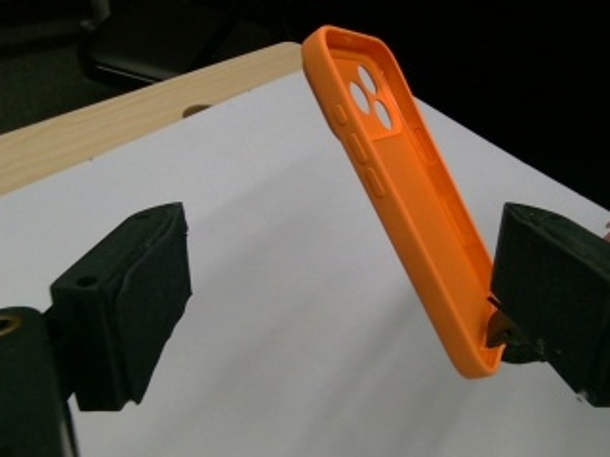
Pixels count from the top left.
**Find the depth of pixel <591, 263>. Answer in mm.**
~73 millimeters

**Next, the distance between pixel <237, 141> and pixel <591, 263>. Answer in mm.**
~395 millimeters

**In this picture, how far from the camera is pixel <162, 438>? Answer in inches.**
~9.8 inches

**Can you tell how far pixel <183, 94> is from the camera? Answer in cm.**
~50.5 centimeters

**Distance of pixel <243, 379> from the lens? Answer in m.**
~0.281 meters

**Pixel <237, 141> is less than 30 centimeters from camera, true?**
no

